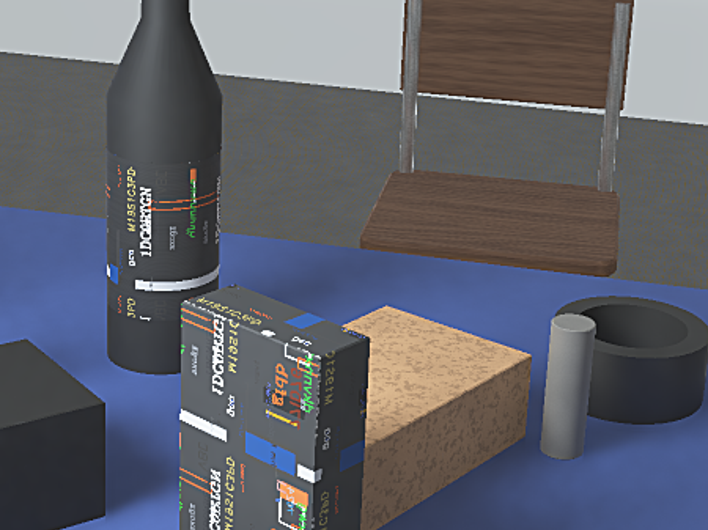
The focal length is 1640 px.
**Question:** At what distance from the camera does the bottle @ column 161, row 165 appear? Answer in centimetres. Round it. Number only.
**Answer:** 107

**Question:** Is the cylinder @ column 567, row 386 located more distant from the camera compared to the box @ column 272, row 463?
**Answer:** Yes

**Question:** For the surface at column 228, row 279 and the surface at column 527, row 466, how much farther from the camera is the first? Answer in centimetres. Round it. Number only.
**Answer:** 27

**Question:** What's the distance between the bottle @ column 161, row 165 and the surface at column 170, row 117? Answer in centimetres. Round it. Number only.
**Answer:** 3

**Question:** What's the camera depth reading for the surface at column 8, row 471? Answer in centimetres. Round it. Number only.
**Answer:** 90

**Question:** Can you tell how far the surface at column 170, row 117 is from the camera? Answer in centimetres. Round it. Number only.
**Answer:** 106

